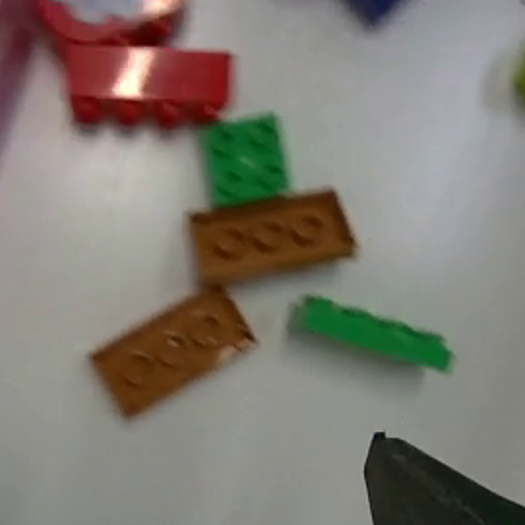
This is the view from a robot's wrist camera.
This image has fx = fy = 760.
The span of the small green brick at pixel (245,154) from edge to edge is 3.1 cm.
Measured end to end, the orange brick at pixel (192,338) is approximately 6.2 cm.
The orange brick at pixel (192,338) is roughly 3.0 cm across.
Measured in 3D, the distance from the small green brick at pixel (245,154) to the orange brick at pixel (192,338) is 7.6 cm.
